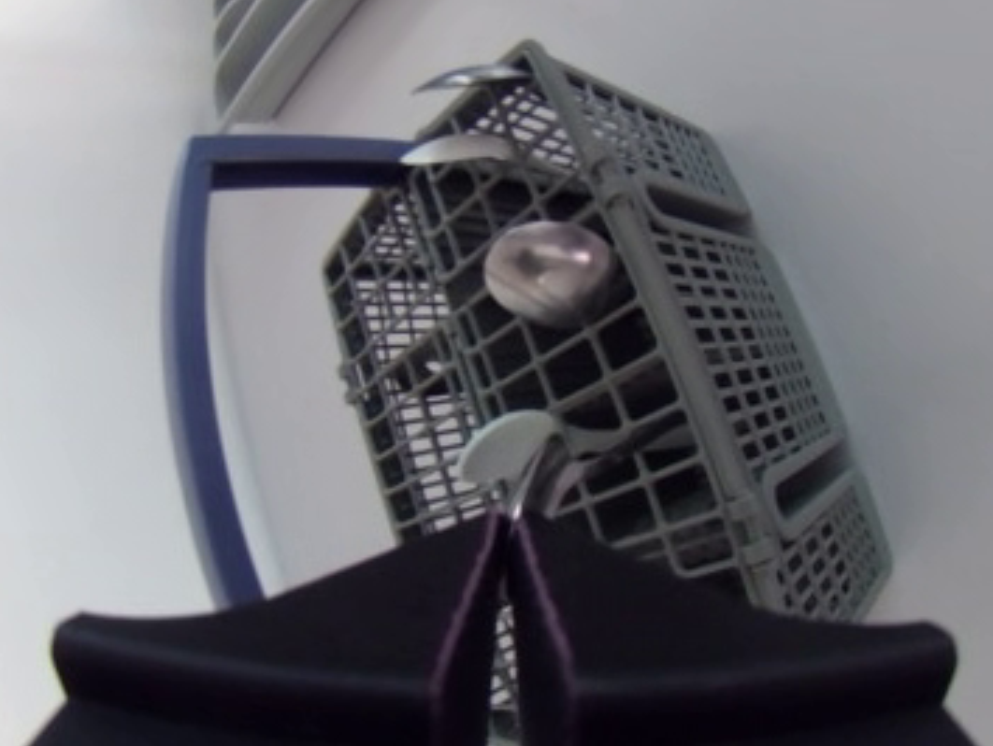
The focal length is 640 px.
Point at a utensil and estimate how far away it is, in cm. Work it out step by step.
Location: (551, 259)
Edges: (492, 242), (602, 297)
Apparent span = √((602 − 492)² + (297 − 242)²) = 123 px
Physical span ≈ 3.2 cm
Depth = focal length × physical span / apparent span = 640 × 3.2 / 123 = 16.7 cm
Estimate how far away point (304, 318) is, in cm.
54.5
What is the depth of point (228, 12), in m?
0.563
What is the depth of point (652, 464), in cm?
17.1
